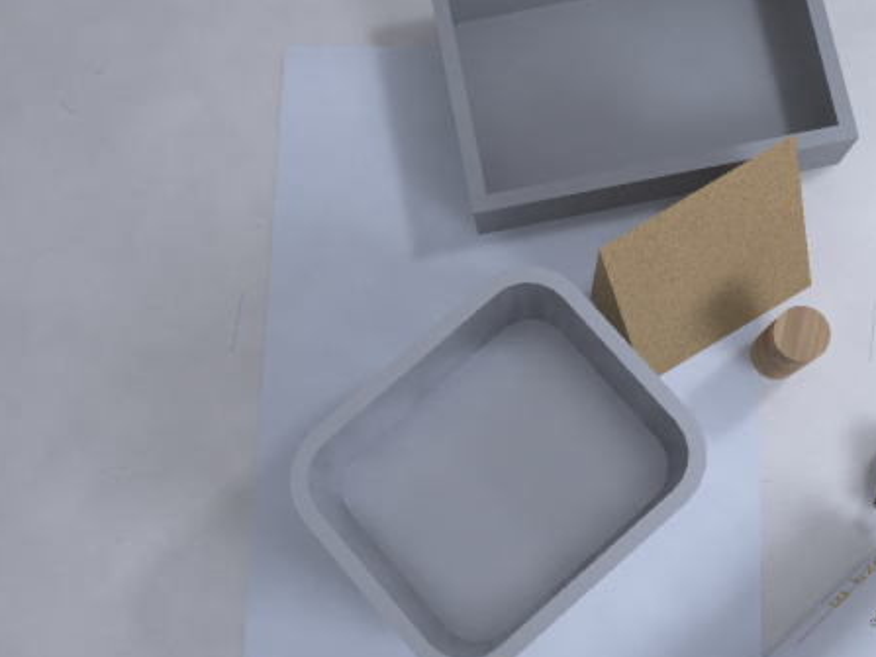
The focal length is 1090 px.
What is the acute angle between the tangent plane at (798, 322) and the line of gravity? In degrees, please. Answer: 90
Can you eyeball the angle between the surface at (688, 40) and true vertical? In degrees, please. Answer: 90
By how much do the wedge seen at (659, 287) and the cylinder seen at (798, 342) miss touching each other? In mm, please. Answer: 9
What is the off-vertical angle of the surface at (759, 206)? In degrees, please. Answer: 30
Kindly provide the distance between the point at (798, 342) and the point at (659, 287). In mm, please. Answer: 74
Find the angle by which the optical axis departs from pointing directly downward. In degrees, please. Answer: 12
